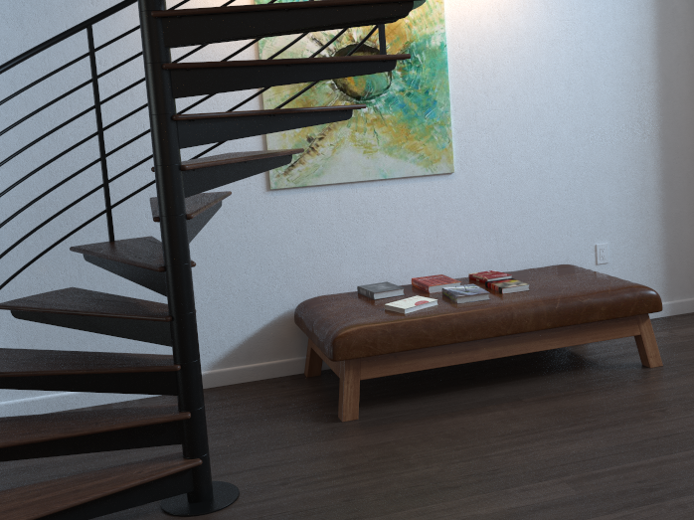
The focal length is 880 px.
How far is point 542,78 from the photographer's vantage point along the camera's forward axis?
522cm

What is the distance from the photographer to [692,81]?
5.49 m

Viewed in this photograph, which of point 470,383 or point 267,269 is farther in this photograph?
point 267,269

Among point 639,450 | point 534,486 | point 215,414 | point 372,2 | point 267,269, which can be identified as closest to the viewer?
point 372,2

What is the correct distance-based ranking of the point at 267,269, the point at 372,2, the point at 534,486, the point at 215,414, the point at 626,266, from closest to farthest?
the point at 372,2, the point at 534,486, the point at 215,414, the point at 267,269, the point at 626,266

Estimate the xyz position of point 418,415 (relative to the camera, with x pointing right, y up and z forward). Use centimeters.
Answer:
(34, -74, 424)

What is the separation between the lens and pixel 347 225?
199 inches

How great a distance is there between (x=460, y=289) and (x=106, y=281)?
187 centimetres

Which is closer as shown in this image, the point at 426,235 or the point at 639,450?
the point at 639,450

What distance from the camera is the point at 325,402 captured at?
14.9 ft

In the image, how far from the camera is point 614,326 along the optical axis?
459 cm

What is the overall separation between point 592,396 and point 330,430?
1.28 metres

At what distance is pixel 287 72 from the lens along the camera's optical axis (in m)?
3.40

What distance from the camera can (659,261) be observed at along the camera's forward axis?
5608 mm

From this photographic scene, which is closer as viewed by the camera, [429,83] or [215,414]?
[215,414]

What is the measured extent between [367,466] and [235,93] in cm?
218

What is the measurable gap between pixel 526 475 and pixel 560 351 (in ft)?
5.71

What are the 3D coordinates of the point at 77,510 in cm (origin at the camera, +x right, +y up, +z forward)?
(-95, -88, 321)

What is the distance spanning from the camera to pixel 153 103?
10.6ft

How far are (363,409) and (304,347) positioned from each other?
2.62 feet

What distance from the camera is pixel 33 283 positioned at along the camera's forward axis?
15.3 ft

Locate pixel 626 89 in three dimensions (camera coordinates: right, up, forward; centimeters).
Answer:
(175, 106, 538)

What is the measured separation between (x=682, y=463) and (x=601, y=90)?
8.74 feet
